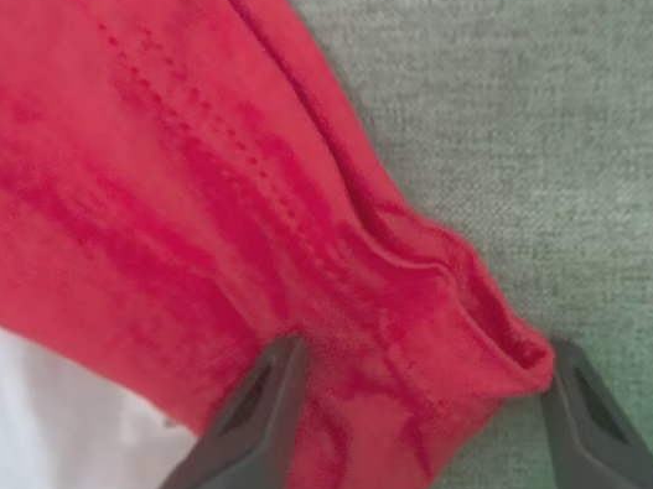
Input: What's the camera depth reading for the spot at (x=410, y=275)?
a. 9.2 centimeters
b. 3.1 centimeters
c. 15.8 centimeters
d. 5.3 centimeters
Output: a
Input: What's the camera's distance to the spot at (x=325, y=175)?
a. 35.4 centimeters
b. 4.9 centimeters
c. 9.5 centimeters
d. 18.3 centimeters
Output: c
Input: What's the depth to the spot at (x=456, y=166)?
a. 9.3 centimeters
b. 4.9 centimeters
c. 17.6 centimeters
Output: a
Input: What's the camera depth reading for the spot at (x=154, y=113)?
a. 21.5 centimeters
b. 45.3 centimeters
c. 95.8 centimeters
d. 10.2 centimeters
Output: d
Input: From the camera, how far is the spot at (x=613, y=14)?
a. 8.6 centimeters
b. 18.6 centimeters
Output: a
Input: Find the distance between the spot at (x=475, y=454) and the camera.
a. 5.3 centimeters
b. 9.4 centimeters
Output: b
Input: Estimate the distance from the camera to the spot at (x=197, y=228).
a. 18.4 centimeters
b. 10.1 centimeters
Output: b
